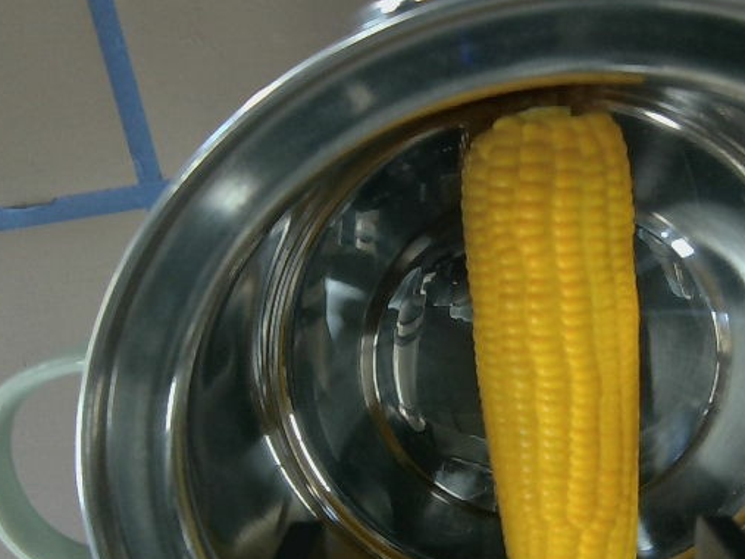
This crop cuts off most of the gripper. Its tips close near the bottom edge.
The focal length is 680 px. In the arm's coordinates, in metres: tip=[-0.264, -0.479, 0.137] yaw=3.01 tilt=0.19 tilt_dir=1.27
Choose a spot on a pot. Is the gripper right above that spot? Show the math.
Pot: pixel (278, 368)
Going straight down, the gripper lands at: (499, 447)
Gap right in the image ≈ -0.072 m
Gap up in the image ≈ 0.016 m
Image right, in the arm's axes = (cos(yaw), sin(yaw)) = (cos(3.01), sin(3.01)) = (-0.991, 0.131)
Image up, in the arm's axes = (-sin(yaw), cos(yaw)) = (-0.131, -0.991)
Move = gap right * image right + gap up * image up = -0.072 * (-0.991, 0.131) + 0.016 * (-0.131, -0.991) = (0.069, -0.025) m
Goal = tip + move = (-0.264, -0.479) + (0.069, -0.025) = (-0.195, -0.504) m
Distance to move = sqrt(0.069^2 + (-0.025)^2) = 0.073 m
Lined up (within 0.02 m)? 0.073 >= 0.02, so no
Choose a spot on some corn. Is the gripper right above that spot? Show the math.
Corn: pixel (545, 175)
Going straight down, the gripper lands at: (499, 447)
Gap right in the image ≈ 0.010 m
Gap up in the image ≈ 0.081 m
Image right, in the arm's axes = (cos(yaw), sin(yaw)) = (cos(3.01), sin(3.01)) = (-0.991, 0.131)
Image up, in the arm's axes = (-sin(yaw), cos(yaw)) = (-0.131, -0.991)
Move = gap right * image right + gap up * image up = 0.010 * (-0.991, 0.131) + 0.081 * (-0.131, -0.991) = (-0.021, -0.079) m
Goal = tip + move = (-0.264, -0.479) + (-0.021, -0.079) = (-0.285, -0.558) m
Distance to move = sqrt((-0.021)^2 + (-0.079)^2) = 0.082 m
Lined up (within 0.02 m)? 0.082 >= 0.02, so no
